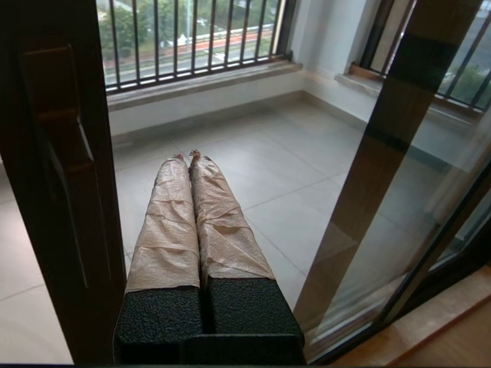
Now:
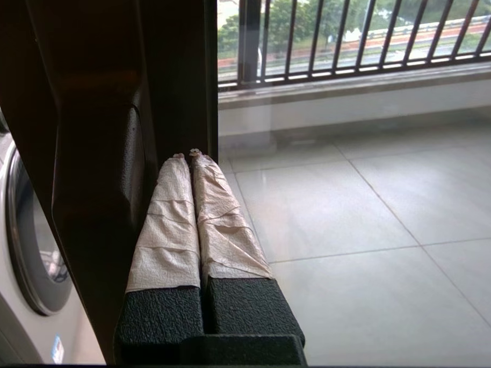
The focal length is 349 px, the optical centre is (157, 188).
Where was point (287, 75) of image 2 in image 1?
[119, 84]
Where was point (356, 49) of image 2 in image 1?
[172, 58]
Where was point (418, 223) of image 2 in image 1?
[236, 194]
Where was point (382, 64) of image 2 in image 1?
[193, 70]
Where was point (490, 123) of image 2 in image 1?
[273, 110]
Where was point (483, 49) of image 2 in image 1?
[259, 55]
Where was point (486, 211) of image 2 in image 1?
[277, 176]
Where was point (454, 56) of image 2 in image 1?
[242, 61]
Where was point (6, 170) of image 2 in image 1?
out of view
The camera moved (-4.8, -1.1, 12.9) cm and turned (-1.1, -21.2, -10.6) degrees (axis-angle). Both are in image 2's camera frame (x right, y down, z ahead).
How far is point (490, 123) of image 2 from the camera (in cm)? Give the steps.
In image 1: (273, 110)
Lens distortion: too large to triangulate
Depth by eye ≈ 186.0 cm
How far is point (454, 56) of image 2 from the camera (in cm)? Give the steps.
In image 1: (242, 61)
Lens distortion: too large to triangulate
Depth by eye ≈ 189.5 cm
